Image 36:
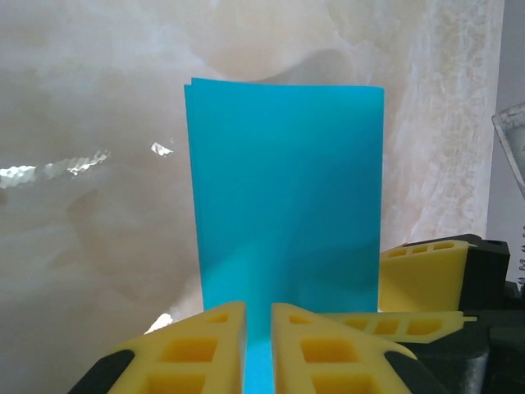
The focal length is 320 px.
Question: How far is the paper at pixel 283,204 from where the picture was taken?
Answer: 116 mm

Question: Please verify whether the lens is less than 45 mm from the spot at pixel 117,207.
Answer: No

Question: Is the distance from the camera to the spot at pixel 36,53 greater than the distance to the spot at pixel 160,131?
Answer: No

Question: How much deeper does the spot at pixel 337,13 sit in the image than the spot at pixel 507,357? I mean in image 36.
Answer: 72 mm

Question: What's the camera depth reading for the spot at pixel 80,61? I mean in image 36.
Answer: 72 mm

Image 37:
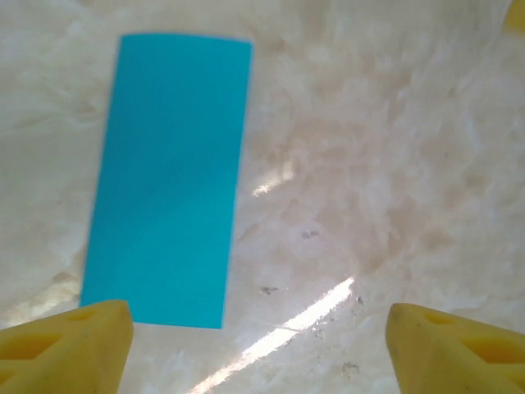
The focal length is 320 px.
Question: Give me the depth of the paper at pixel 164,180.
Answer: 232 mm

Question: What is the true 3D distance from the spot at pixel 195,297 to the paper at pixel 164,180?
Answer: 88 mm

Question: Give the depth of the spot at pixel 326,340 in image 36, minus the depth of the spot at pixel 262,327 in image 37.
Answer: -174 mm

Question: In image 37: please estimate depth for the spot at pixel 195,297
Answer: 234 mm

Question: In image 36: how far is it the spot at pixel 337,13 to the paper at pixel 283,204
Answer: 92 mm

